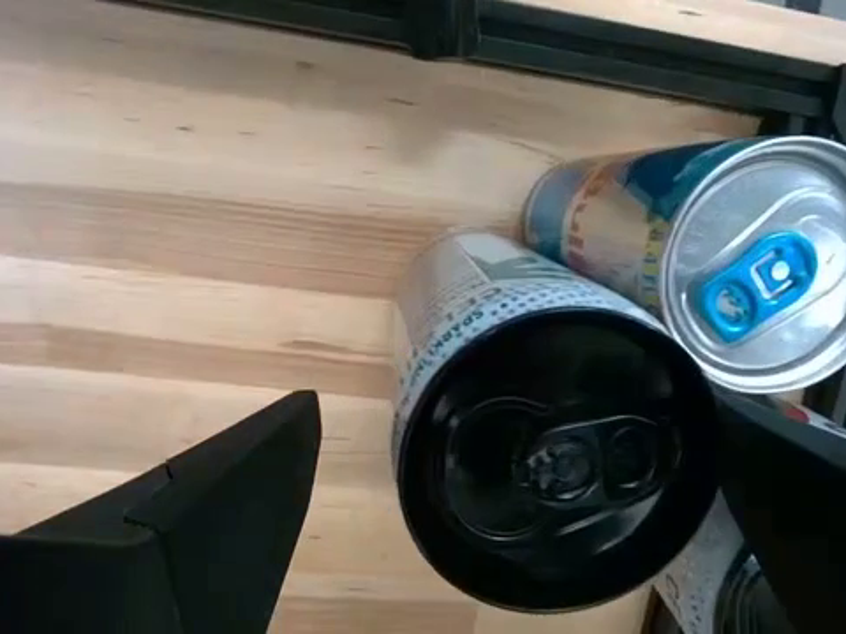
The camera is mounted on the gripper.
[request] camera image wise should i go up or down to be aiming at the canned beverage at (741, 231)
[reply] Up, in the camera frame.
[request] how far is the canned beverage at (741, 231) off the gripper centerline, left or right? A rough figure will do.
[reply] Probably 4 cm right.
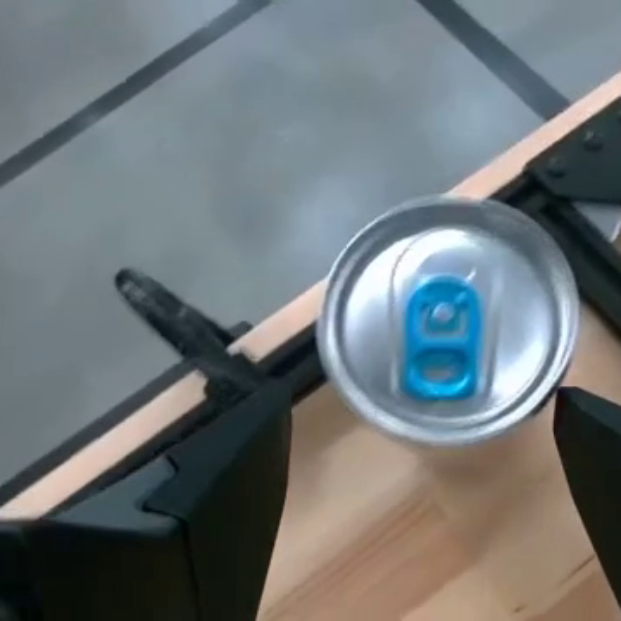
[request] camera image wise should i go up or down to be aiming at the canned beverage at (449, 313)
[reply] Up, in the camera frame.
